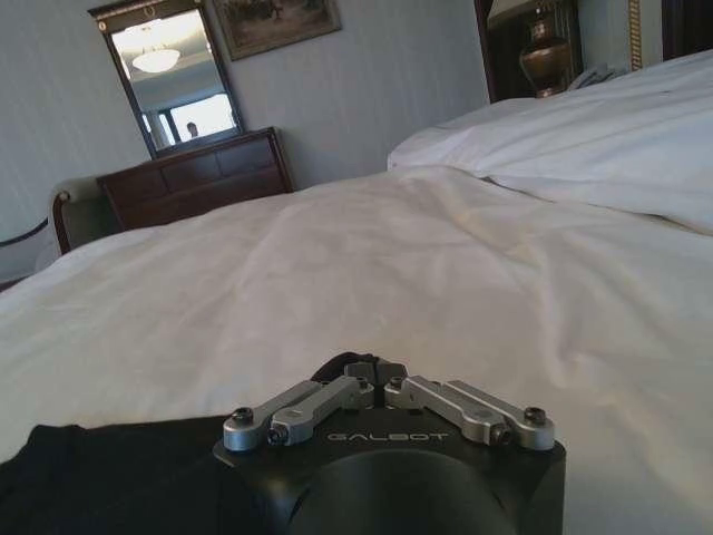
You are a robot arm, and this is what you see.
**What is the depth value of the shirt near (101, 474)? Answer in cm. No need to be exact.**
23 cm

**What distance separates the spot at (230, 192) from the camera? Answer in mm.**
2777 mm

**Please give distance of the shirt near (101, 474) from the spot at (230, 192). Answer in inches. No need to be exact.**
106 in

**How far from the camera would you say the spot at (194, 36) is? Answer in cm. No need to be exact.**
288 cm

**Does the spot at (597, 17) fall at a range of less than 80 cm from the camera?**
no

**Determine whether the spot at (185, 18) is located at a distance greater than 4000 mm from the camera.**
no

